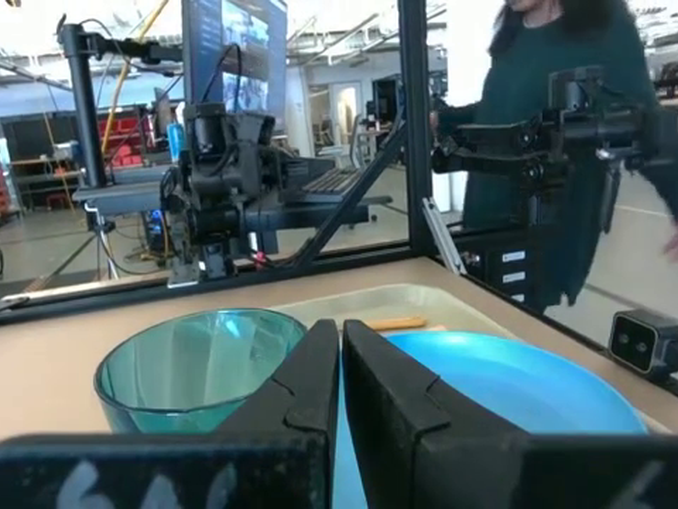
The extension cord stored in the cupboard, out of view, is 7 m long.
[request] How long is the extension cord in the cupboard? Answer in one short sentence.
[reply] The extension cord is 7 m long.
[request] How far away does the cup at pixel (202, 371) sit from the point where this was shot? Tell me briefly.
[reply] Somewhere near 9.0 in.
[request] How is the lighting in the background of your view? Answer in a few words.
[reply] Bright, with overexposed areas.
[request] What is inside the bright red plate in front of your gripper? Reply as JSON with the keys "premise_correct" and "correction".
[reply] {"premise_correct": false, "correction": "The plate in front of the gripper is blue, not red."}
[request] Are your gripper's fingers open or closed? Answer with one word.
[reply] Closed
